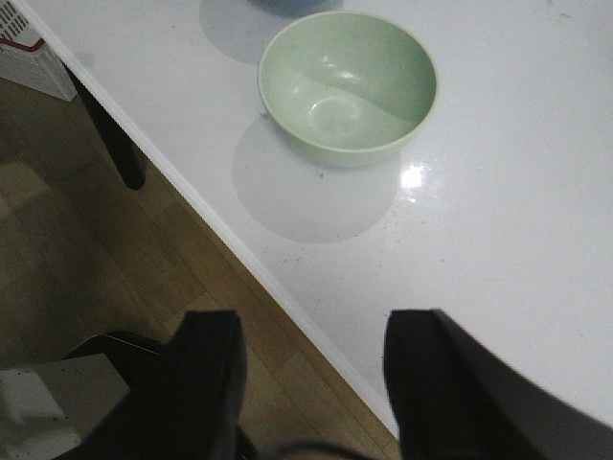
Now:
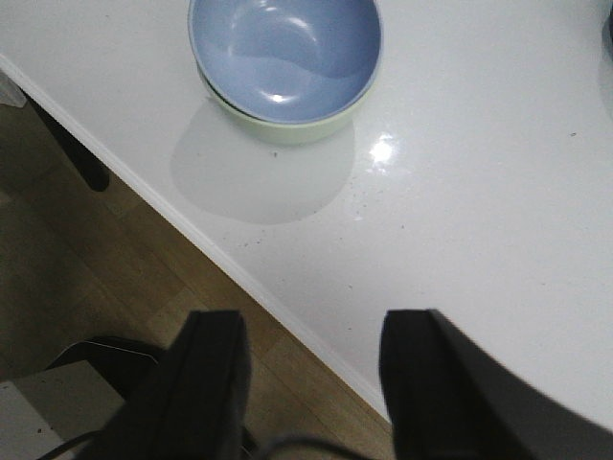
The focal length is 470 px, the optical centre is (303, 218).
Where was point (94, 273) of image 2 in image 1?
[120, 269]
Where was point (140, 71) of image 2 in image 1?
[200, 82]
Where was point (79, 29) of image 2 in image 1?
[147, 37]
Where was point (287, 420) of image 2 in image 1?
[293, 438]
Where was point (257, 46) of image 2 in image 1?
[315, 69]
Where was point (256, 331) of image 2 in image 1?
[271, 344]
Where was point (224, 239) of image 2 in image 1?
[265, 252]
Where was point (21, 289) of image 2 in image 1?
[49, 277]
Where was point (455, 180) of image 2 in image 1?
[499, 219]
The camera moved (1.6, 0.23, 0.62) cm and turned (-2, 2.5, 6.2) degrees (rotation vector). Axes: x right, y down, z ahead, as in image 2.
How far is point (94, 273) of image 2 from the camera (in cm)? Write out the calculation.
Match in image 1: (120, 269)
Lens distortion: small
Without the rotation = (120, 269) rotated by (2, -2.5, -6.2) degrees = (103, 274)
Disparity in x = 103 - 94 = 9 px, too small to triangulate
Estimated depth ≈ 114.7 cm
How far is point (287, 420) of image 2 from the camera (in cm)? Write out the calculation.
Match in image 1: (293, 438)
Lens distortion: small
Without the rotation = (293, 438) rotated by (2, -2.5, -6.2) degrees = (295, 419)
Disparity in x = 295 - 287 = 8 px, too small to triangulate
Estimated depth ≈ 101.9 cm
